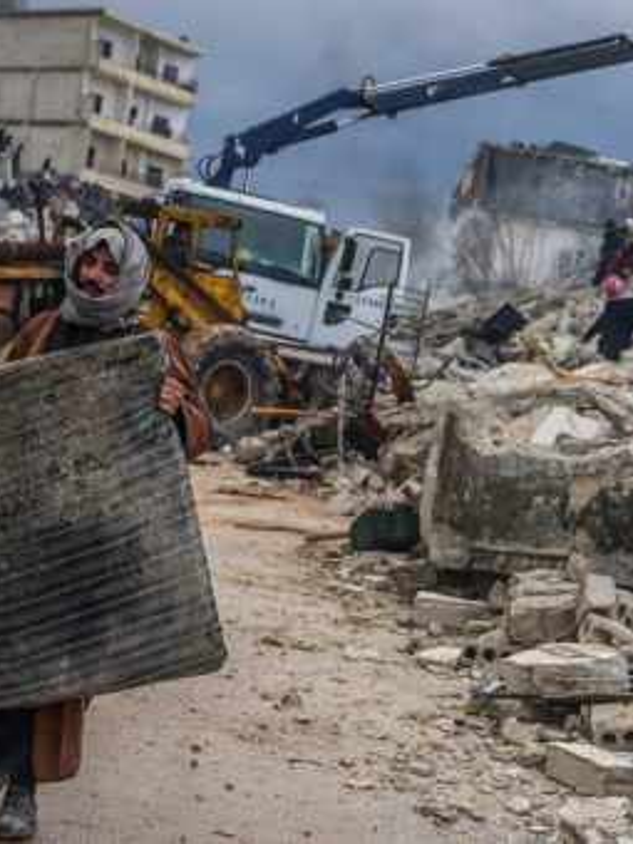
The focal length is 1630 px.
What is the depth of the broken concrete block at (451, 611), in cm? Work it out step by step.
Edge pixels: (412, 603), (489, 617)
Physical size: about 38.8 cm
Apparent size = sqrt((489 - 412)^2 + (617 - 603)^2) = 78 px
Distance = focal length * physical size / apparent size = 1630 * 38.8 / 78 = 810.8 cm
